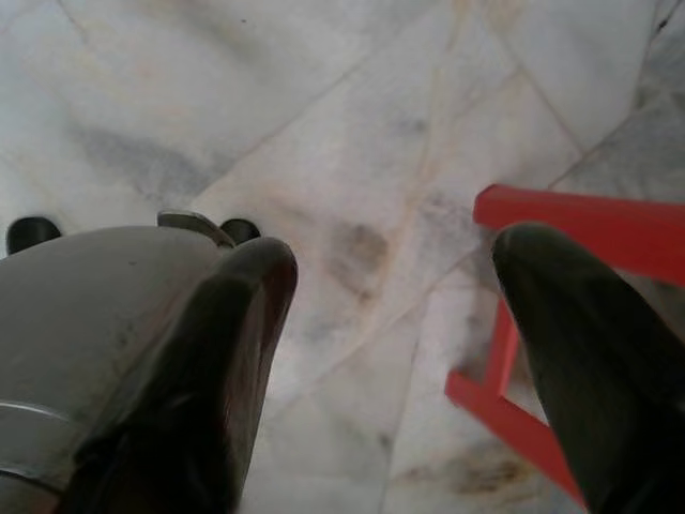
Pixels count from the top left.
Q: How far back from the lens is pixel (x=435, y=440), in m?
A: about 0.693 m
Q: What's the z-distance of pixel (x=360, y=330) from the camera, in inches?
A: about 25.8 in
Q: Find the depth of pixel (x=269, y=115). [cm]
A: about 59.4 cm
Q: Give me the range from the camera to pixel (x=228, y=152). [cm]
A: about 59.6 cm
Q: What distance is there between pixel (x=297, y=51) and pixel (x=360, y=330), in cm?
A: about 40.3 cm
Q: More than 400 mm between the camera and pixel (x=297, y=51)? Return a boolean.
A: true
